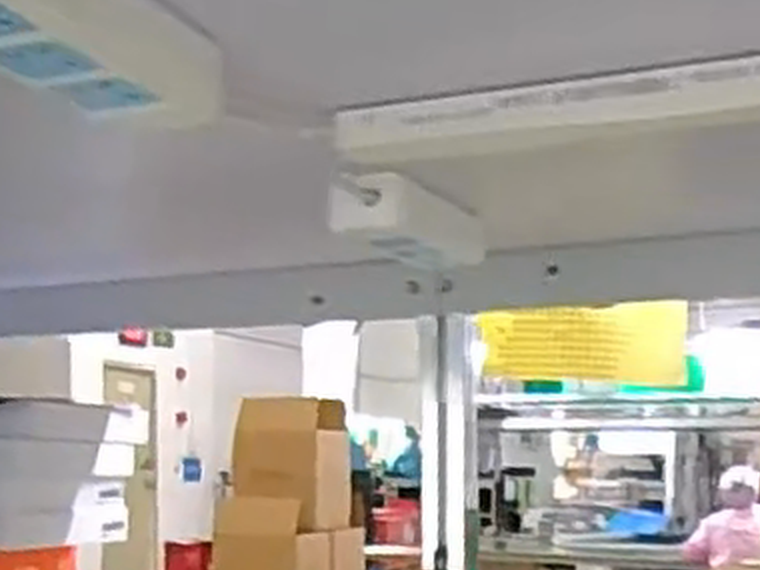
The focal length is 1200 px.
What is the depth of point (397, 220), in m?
0.764
